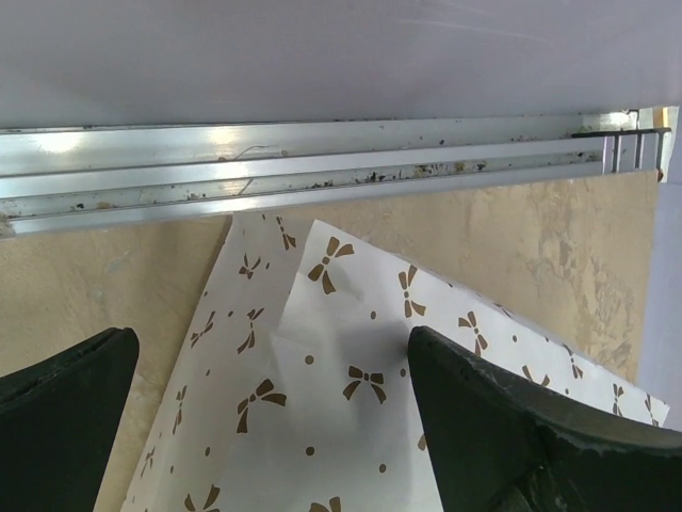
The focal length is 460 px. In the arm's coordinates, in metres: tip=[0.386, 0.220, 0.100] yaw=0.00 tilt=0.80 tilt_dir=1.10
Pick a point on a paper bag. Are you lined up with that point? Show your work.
Paper bag: pixel (288, 432)
Going straight down, the gripper lands at: (270, 334)
Gap right in the picture ~ -0.005 m (measured parallel to the ground, though from here the point appears right of the landing spot)
Gap up in the picture ~ -0.021 m
Picture right, in the arm's axes = (cos(yaw), sin(yaw)) = (cos(0.00), sin(0.00)) = (1.000, 0.000)
Picture up, in the arm's axes = (-sin(yaw), cos(yaw)) = (0.000, 1.000)
Move = gap right * picture right + gap up * picture up = -0.005 * (1.000, 0.000) + (-0.021) * (0.000, 1.000) = (-0.005, -0.021) m
Target = tip + move = (0.386, 0.220) + (-0.005, -0.021) = (0.381, 0.199) m
Distance to move = sqrt((-0.005)**2 + (-0.021)**2) = 0.022 m
Lined up (within 0.02 m)? 0.022 >= 0.02, so no
